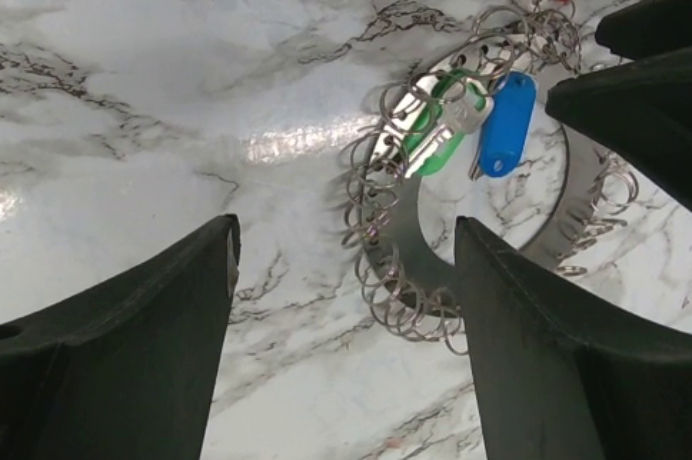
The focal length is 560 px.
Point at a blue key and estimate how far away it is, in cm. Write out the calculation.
Pixel: (505, 130)
Endpoints: (493, 175), (521, 73)
Size in pixels = sqrt((521 - 493)^2 + (175 - 73)^2) = 106 px
True size ≈ 4.7 cm
Distance = focal length * true size / size in pixels = 560 * 4.7 / 106 = 24.8 cm
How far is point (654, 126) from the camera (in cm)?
16.6
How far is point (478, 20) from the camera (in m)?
0.230
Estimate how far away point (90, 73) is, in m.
0.175
